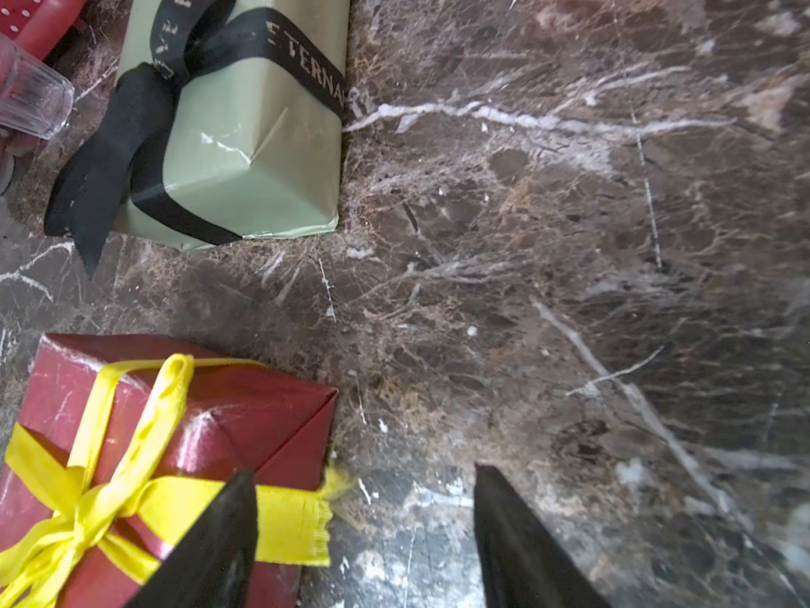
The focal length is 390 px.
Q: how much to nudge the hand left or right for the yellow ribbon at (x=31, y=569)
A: Left: 4.8 in.
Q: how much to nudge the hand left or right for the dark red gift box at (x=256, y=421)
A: Left: 1.6 in.
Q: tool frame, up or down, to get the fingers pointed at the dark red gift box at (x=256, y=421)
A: Down.
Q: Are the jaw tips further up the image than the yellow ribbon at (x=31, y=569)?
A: Yes.
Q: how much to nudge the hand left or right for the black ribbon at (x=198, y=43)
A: Left: 3.0 in.
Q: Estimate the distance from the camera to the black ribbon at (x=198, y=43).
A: 6.9 in.
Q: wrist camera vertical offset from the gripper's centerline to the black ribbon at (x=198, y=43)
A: Up: 3.6 in.
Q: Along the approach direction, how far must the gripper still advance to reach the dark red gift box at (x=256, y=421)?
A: 1.6 in.
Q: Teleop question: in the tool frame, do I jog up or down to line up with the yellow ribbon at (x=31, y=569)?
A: Down.
